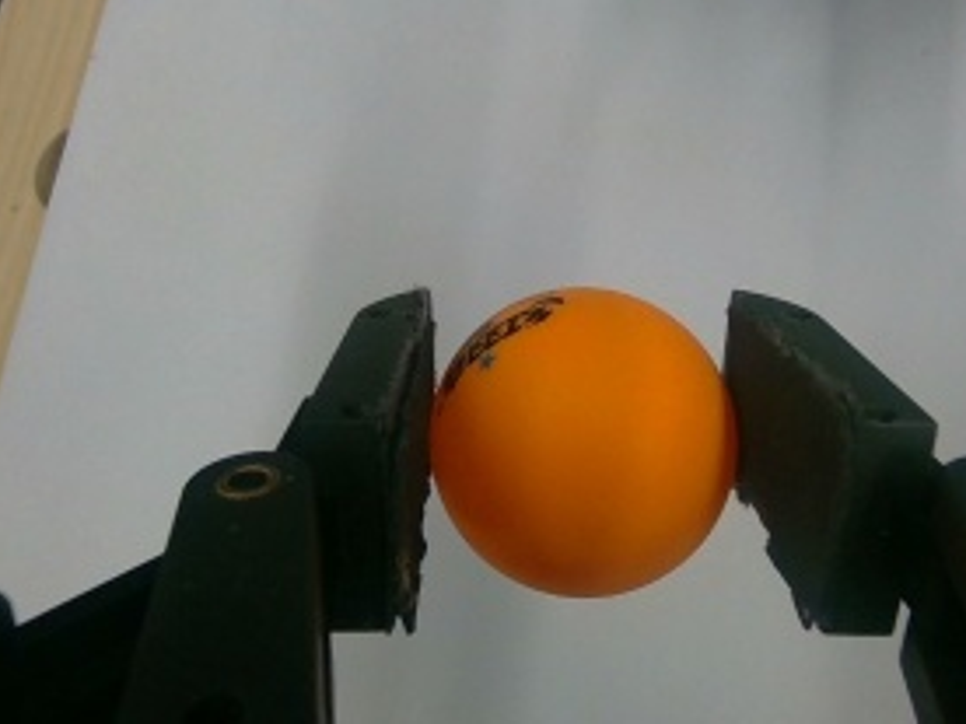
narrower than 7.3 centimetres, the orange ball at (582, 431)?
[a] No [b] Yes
b
